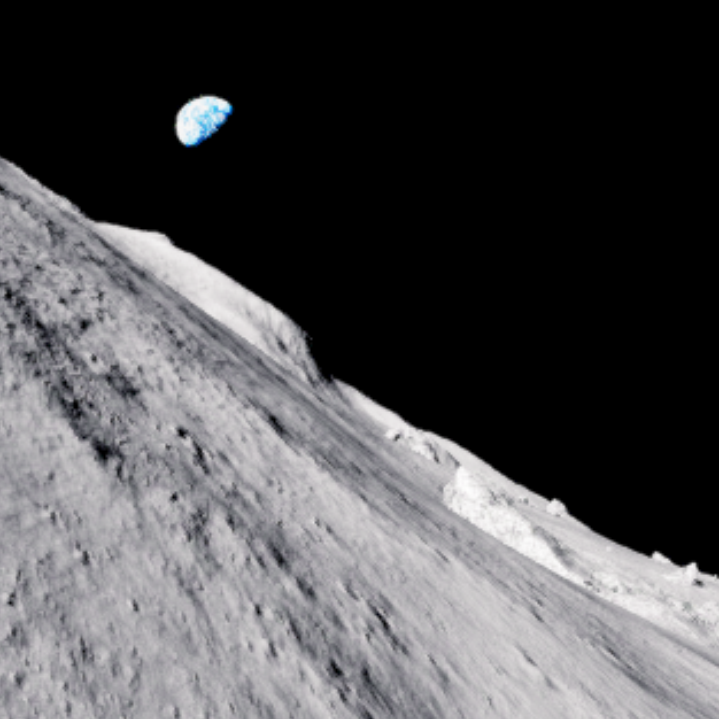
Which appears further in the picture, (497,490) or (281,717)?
(497,490)

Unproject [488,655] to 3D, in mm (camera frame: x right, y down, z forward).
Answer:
(3805, 9133, 26007)

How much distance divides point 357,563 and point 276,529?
3.71 metres

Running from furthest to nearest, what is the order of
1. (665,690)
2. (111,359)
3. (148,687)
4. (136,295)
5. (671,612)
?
1. (671,612)
2. (136,295)
3. (665,690)
4. (111,359)
5. (148,687)

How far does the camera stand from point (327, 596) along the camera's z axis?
21.4m

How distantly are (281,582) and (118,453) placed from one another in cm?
545

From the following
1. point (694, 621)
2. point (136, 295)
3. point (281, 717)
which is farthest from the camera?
point (694, 621)

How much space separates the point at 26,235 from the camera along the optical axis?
41.8 metres

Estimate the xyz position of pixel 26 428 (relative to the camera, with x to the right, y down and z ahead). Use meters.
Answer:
(-8.04, 1.62, 17.16)

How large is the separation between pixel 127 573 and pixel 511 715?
12.6 m

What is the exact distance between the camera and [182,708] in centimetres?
1267

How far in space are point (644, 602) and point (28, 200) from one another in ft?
210

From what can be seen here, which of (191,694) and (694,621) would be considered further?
(694,621)

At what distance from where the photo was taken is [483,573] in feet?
125

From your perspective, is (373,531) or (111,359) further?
(373,531)

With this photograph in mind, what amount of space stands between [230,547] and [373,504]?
18014 mm

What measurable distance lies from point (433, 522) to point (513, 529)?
30795mm

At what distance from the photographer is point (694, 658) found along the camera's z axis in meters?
52.7

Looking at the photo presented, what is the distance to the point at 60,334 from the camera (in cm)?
2640

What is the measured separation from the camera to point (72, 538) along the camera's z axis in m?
14.5

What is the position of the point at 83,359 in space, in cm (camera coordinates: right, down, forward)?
(-995, -5, 2555)

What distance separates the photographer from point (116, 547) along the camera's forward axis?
15468 millimetres

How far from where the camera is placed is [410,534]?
1414 inches
